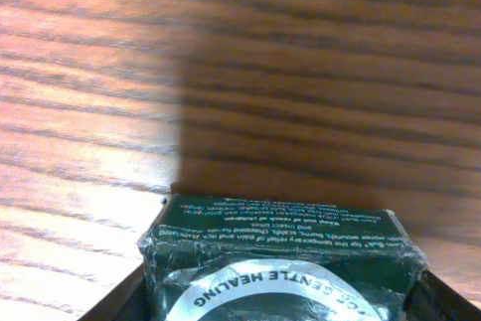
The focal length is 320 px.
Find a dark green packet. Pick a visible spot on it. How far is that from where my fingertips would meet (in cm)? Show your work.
Where the fingertips would meet: at (264, 282), depth ≈ 9.5 cm
Dark green packet: at (271, 272), depth ≈ 6.9 cm
Forward = object depth - fingertip depth = 6.9 - 9.5 = -2.6 cm
Right of the fingertips ≈ 0.2 cm
Down from the fingertips ≈ -1.1 cm
Distance = √(forward² + right² + down²) = √((-2.6)² + 0.2² + (-1.1)²) = 2.8 cm
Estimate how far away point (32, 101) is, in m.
0.086
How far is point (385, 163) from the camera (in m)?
0.087
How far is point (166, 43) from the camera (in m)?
0.080
